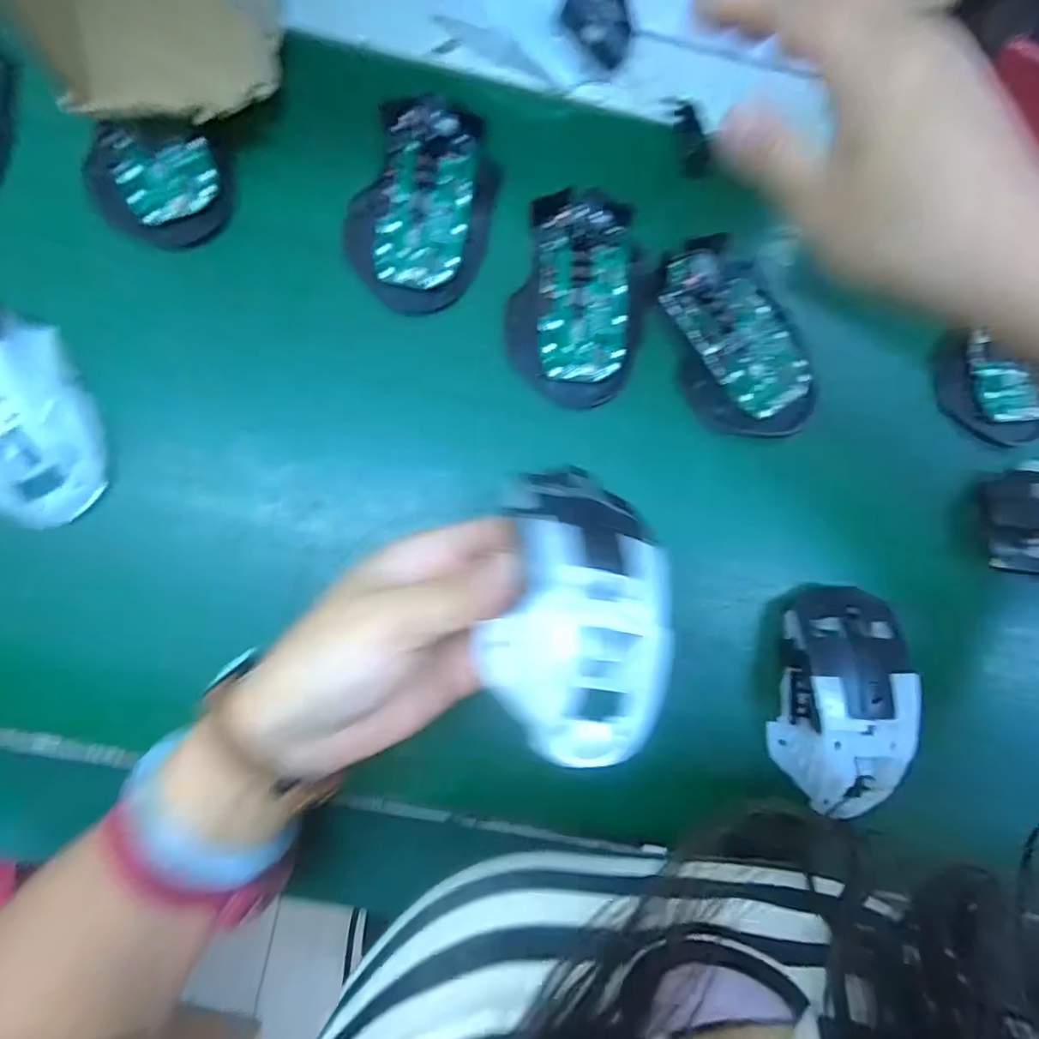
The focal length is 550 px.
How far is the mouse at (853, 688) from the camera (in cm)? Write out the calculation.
Endpoints: (860, 589), (832, 819)
Actual size ≈ 11.9 cm
Size in the image = √((860 − 832)² + (819 − 589)²) = 232 px
Distance from the camera = focal length × actual size ÷ size in the image = 550 × 11.9 ÷ 232 = 28.2 cm
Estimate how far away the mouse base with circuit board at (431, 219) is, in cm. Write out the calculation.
Endpoints: (458, 105), (391, 310)
Actual size ≈ 11.7 cm
Size in the image = √((458 − 391)² + (310 − 105)²) = 216 px
Distance from the camera = focal length × actual size ÷ size in the image = 550 × 11.7 ÷ 216 = 29.8 cm
